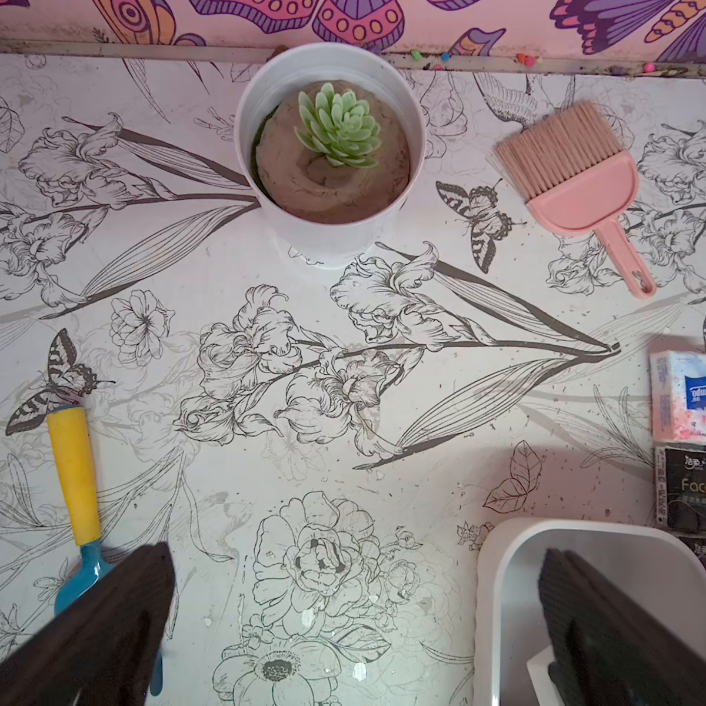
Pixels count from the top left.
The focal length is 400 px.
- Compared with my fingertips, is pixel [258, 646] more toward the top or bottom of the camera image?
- Pixel [258, 646] is nearer the bottom of the camera image than the fingertips.
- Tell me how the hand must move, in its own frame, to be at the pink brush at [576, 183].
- The fingertips need to go 21.2 cm right, 4.6 cm up and 35.7 cm forward.
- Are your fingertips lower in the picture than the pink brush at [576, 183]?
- Yes.
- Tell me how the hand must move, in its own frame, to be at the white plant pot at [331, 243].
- The fingertips need to go 2.3 cm left, 1.9 cm up and 23.2 cm forward.
